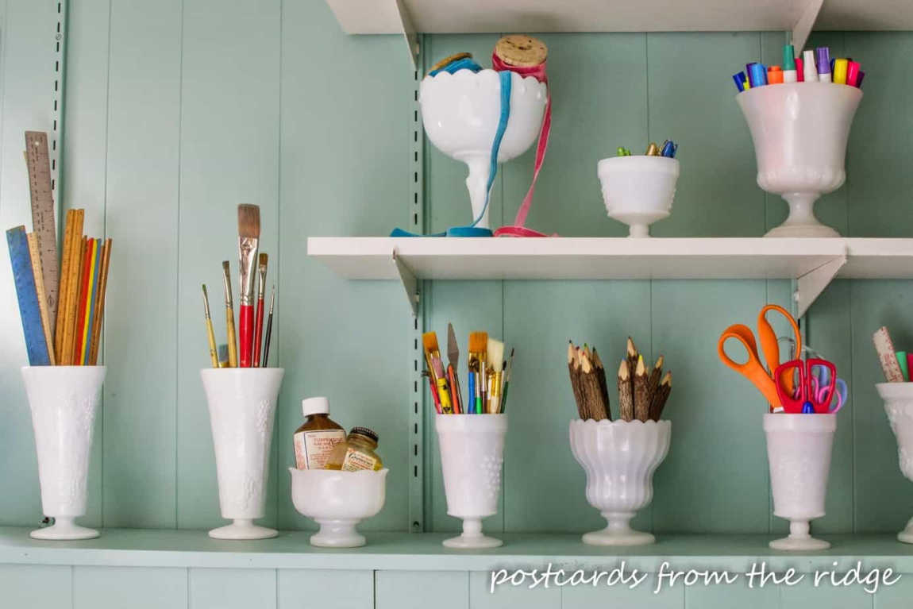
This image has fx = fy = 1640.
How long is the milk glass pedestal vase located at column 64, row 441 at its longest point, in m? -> 0.24 m
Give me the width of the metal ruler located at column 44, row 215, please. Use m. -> 0.03 m
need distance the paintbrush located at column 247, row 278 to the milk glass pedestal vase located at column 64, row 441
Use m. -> 0.34 m
